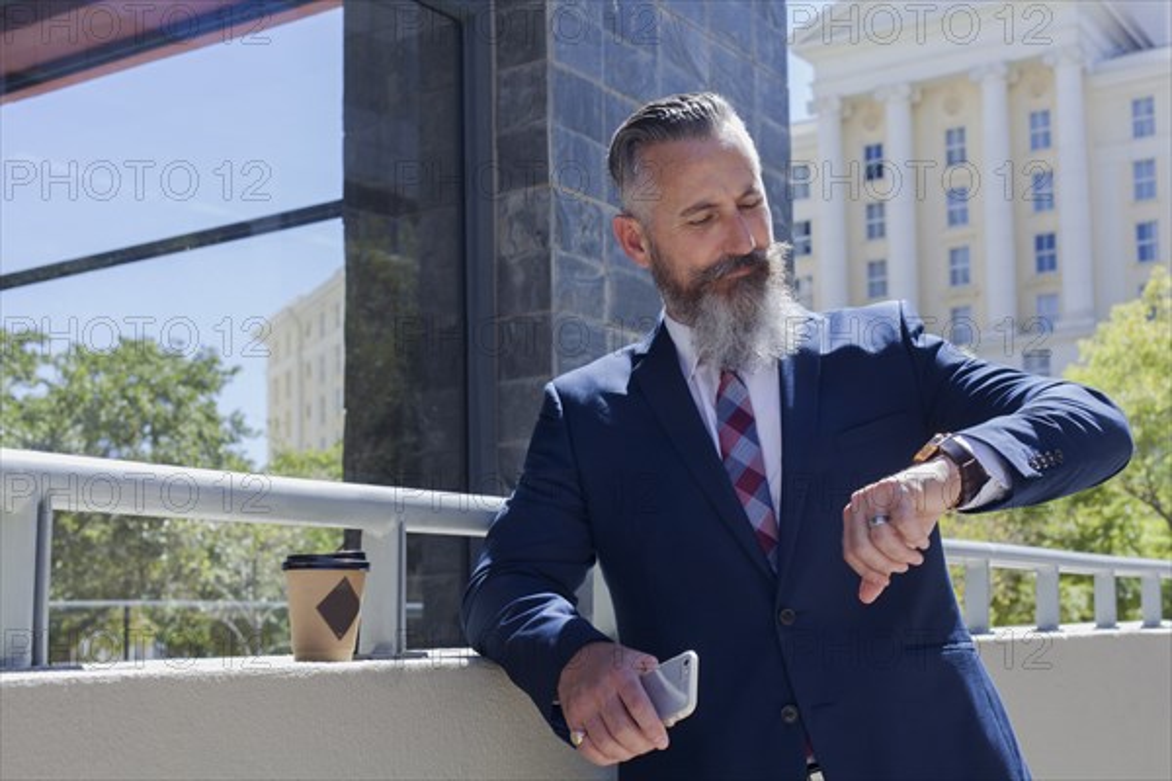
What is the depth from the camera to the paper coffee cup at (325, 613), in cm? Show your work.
Opposite edges: (330, 552), (330, 662)
Actual size across the view ≈ 14.4 cm
Apparent size = 662 − 552 = 110 px
Focal length ≈ 1530 px
Depth = focal length × actual size / apparent size = 1530 × 14.4 / 110 = 200.3 cm
